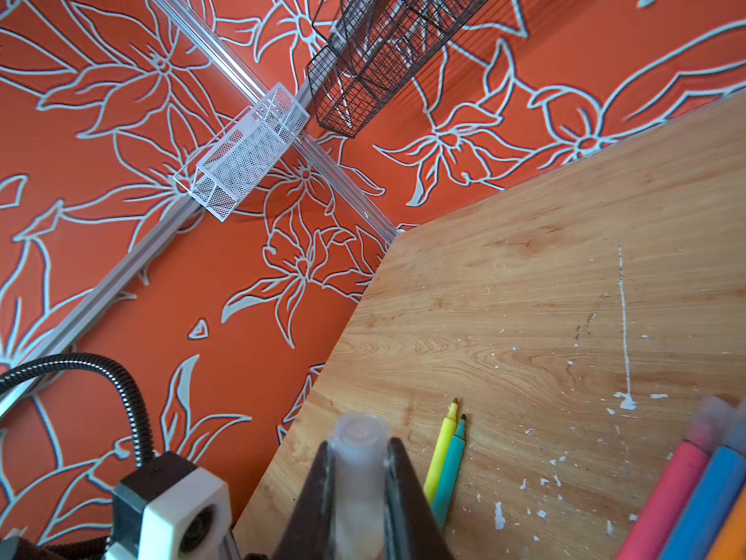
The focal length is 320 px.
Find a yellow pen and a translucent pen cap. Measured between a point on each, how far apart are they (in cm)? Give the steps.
Yellow pen: pixel (448, 427), depth ≈ 35.7 cm
Translucent pen cap: pixel (712, 419), depth ≈ 20.5 cm
Gap across the image ≈ 14.8 cm
Depth gap = 35.7 - 20.5 = 15.2 cm
Straight-line distance = √(gap across the image² + depth gap²) = √(14.8² + 15.2²) = 21.2 cm
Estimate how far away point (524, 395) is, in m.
0.326
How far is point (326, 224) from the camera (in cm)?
83.5
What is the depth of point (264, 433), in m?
0.679
